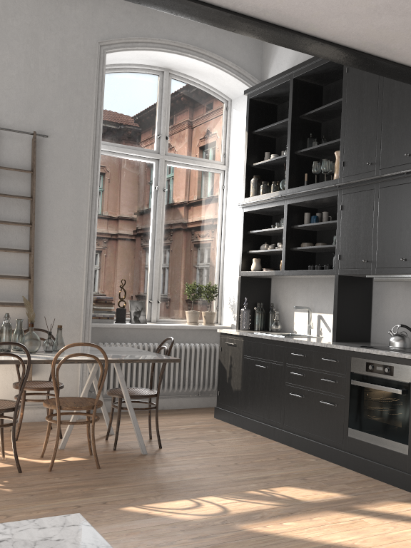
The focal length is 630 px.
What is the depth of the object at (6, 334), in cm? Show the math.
Edges: (7, 312), (4, 352)
True span ≈ 30.8 cm
Span in the image = √((7 − 4)² + (352 − 312)²) = 40 px
Depth = focal length × true span ÷ span in the image = 630 × 30.8 ÷ 40 = 485.1 cm
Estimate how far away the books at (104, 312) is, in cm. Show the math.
Edges: (92, 311), (114, 312)
True span ≈ 23.1 cm
Span in the image = √((114 − 92)² + (312 − 311)²) = 22 px
Depth = focal length × true span ÷ span in the image = 630 × 23.1 ÷ 22 = 661.5 cm
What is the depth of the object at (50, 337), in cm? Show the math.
Edges: (53, 319), (51, 352)
True span ≈ 26.5 cm
Span in the image = √((53 − 51)² + (352 − 319)²) = 33 px
Depth = focal length × true span ÷ span in the image = 630 × 26.5 ÷ 33 = 505.9 cm
